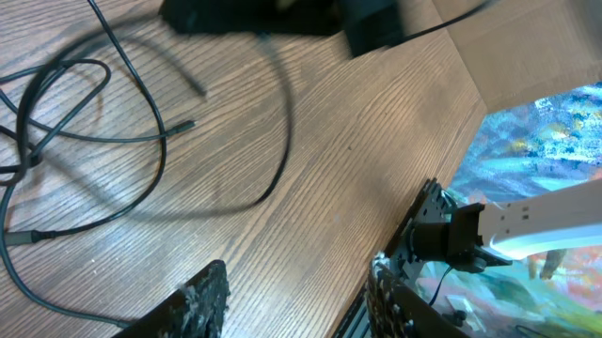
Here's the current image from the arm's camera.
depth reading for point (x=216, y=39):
405 millimetres
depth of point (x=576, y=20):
655 millimetres
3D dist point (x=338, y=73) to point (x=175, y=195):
341 millimetres
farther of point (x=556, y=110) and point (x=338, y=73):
point (x=556, y=110)
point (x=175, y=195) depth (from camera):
340 millimetres
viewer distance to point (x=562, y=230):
309 millimetres
